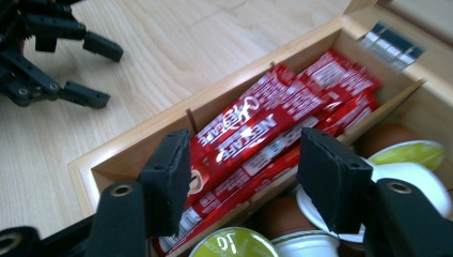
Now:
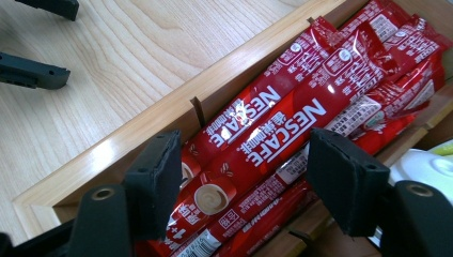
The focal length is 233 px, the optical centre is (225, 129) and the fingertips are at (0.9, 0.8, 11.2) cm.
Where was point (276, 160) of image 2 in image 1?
[238, 156]
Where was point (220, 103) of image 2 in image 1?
[208, 116]
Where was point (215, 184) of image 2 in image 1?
[196, 170]
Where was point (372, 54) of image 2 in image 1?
[314, 87]
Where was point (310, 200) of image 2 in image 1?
[264, 186]
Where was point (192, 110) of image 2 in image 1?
[186, 117]
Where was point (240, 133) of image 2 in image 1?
[219, 137]
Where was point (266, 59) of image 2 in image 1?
[240, 87]
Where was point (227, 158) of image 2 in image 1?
[207, 154]
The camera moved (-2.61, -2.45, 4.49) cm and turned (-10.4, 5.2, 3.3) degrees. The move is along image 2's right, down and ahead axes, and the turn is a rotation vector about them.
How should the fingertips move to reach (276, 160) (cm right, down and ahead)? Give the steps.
Same point in image 1: (238, 156)
Lens distortion: small
With the camera's turn undone = (238, 156) rotated by (10.4, -5.2, -3.3) degrees = (217, 113)
Disparity in x = 217 - 276 = -59 px
Pixels from centre = 217 - 225 = -8 px
Depth = (focal length · move right - pixels from centre · move ahead) / disparity = (233 · (-2.61) - (-8) · 4.49) / (-59) = (-608.13 - (-35.92)) / (-59) = -572.21 / (-59) = 9.7 cm
Right of the camera = (x - centre x) · depth / focal length = (276 - 225) · 9.7 / 233 = 2.1 cm
Down from the camera = (y - centre y) · depth / focal length = (160 - 129) · 9.7 / 233 = 1.3 cm
Offset = (right, down, depth) - fingertips = (2.1, 1.3, 9.7) - (0.9, 0.8, 11.2) = (1.2, 0.5, -1.5) cm
Would closing now pinch that exact spot? yes
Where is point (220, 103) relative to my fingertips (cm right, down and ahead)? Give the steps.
Same point in image 1: (208, 116)
Lens distortion: small
With the camera's turn undone = (208, 116) rotated by (10.4, -5.2, -3.3) degrees = (184, 74)
Disparity in x = 184 - 220 = -36 px
Pixels from centre = 184 - 225 = -41 px
Depth = (focal length · move right - pixels from centre · move ahead) / disparity = (233 · (-2.61) - (-41) · 4.49) / (-36) = (-608.13 - (-184.09)) / (-36) = -424.04 / (-36) = 11.8 cm
Right of the camera = (x - centre x) · depth / focal length = (220 - 225) · 11.8 / 233 = -0.3 cm
Down from the camera = (y - centre y) · depth / focal length = (103 - 129) · 11.8 / 233 = -1.3 cm
Offset = (right, down, depth) - fingertips = (-0.3, -1.3, 11.8) - (0.9, 0.8, 11.2) = (-1.2, -2.1, 0.6) cm
Would closing now pinch that exact spot? no
